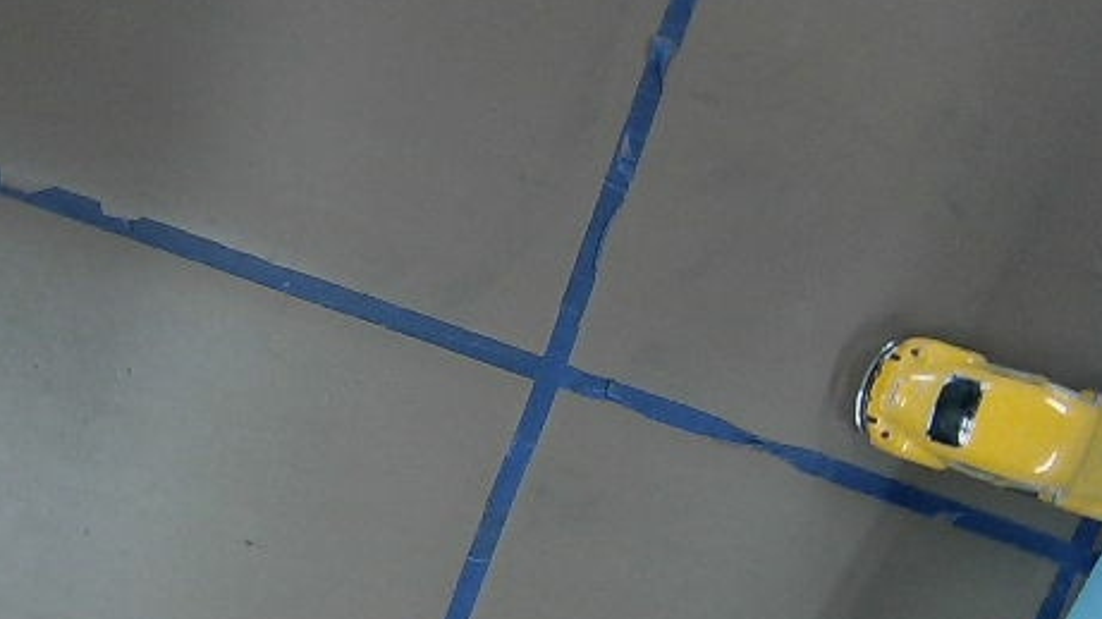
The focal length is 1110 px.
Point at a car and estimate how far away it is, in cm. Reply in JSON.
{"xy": [943, 409], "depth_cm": 42.4}
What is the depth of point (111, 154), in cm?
43.4
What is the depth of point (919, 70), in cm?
42.9
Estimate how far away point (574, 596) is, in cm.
47.1
